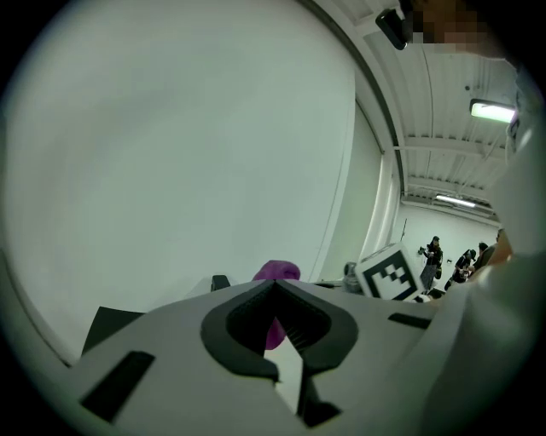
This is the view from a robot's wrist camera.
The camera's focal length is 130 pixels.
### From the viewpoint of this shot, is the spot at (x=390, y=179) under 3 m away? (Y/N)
Y

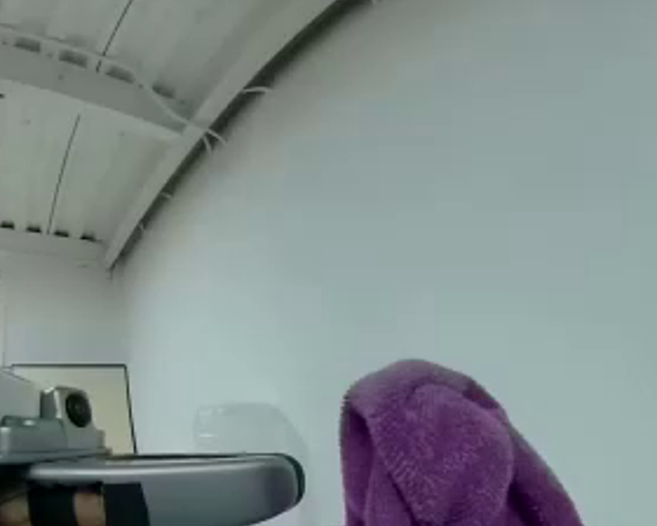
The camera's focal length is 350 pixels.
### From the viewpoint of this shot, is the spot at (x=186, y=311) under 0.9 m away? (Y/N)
N

